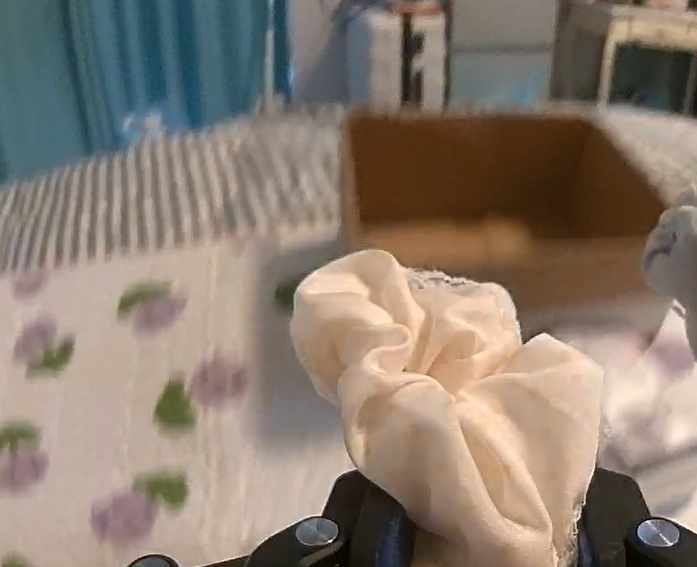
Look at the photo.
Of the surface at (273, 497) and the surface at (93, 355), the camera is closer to the surface at (273, 497).
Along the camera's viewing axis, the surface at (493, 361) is 104 mm out.
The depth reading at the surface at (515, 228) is 480 mm.
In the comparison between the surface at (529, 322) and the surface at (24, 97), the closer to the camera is the surface at (529, 322).
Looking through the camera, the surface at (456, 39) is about 1731 mm away.
